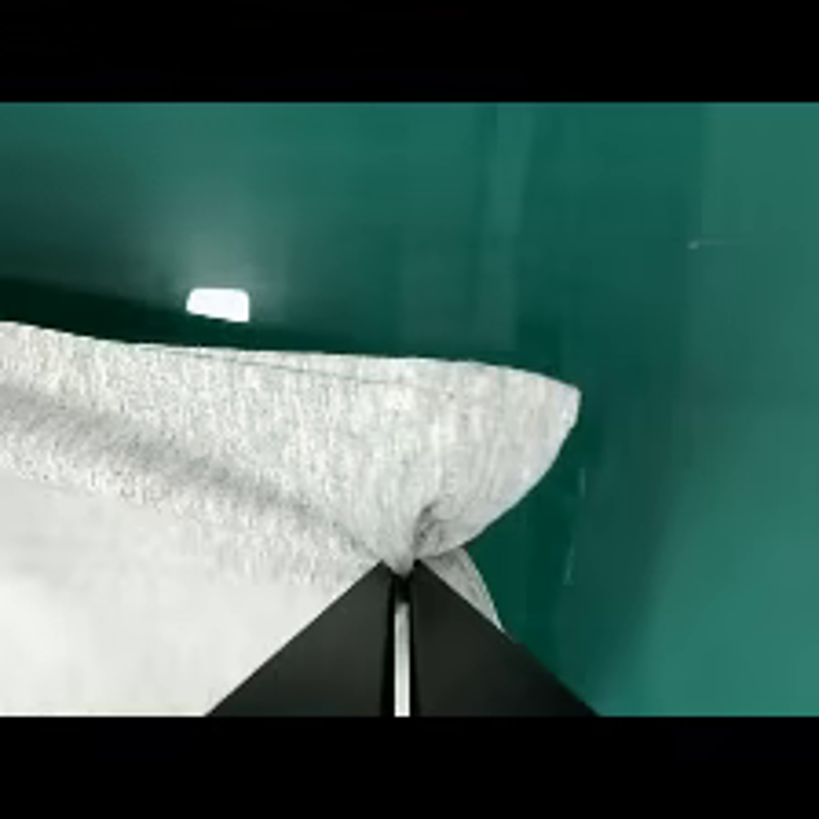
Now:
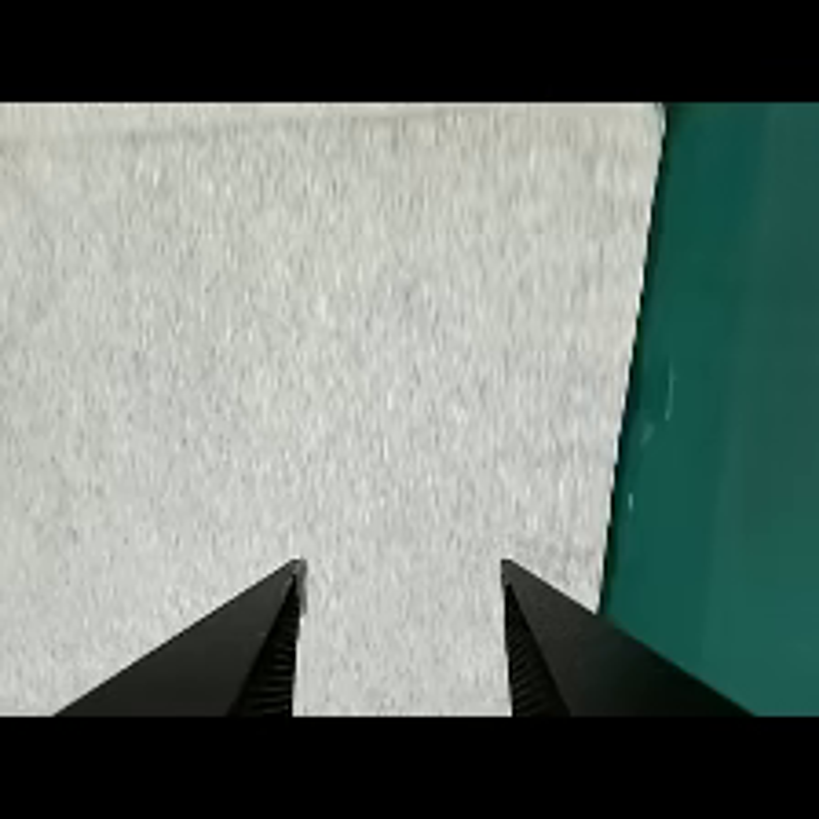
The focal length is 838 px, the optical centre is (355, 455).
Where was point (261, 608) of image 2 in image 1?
on the gripper
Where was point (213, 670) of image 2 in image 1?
on the gripper
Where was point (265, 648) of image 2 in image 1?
on the gripper
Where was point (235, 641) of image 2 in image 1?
on the gripper
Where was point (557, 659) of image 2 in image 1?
on the gripper
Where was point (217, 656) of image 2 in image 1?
on the gripper
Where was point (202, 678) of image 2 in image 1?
on the gripper
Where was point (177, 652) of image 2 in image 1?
on the gripper
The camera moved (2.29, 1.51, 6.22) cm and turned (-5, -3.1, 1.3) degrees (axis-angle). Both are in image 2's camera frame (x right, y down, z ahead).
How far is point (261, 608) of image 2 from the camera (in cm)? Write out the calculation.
Same point in image 1: it moves with the camera, so can't triangulate
Depth ≈ 14.2 cm
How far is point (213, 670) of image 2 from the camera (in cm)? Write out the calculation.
Same point in image 1: it moves with the camera, so can't triangulate
Depth ≈ 11.8 cm
